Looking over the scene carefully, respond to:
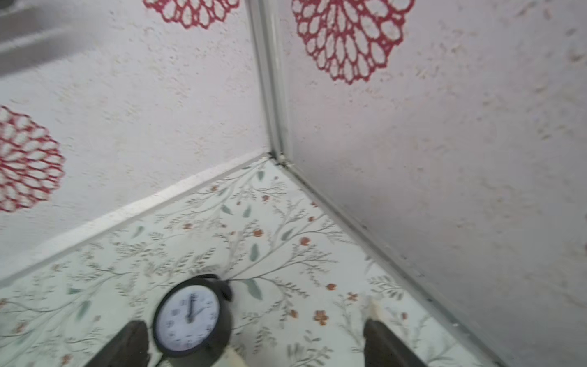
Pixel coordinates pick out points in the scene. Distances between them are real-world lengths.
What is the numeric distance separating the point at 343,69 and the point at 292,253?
0.813ft

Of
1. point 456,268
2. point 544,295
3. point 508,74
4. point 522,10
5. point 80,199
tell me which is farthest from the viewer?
point 80,199

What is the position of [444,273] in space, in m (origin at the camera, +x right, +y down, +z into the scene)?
(0.188, 0.108, 0.383)

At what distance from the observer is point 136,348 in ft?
0.243

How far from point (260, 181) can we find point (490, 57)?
14.57 inches

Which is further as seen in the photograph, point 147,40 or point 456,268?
point 147,40

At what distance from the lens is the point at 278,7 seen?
1.454ft

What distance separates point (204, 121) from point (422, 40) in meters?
0.382

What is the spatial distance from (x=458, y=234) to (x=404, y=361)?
309 millimetres

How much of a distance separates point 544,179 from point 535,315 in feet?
0.453

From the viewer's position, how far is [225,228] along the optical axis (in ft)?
1.464

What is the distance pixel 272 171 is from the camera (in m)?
0.544

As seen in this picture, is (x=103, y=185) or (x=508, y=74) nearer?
(x=508, y=74)

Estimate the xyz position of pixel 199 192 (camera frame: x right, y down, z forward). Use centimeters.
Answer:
(-18.6, 1.7, 51.8)

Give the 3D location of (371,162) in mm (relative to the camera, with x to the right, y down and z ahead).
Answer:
(107, -28, 414)

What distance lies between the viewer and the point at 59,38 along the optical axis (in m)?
0.339

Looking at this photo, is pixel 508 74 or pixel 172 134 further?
pixel 172 134

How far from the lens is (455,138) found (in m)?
0.295

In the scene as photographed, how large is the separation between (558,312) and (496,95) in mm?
194

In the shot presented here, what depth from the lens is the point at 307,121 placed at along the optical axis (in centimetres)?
51.5

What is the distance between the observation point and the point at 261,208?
0.471 metres

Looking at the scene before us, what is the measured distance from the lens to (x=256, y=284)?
0.368m

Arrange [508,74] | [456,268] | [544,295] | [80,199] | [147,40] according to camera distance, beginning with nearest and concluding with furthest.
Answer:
[508,74], [544,295], [456,268], [147,40], [80,199]
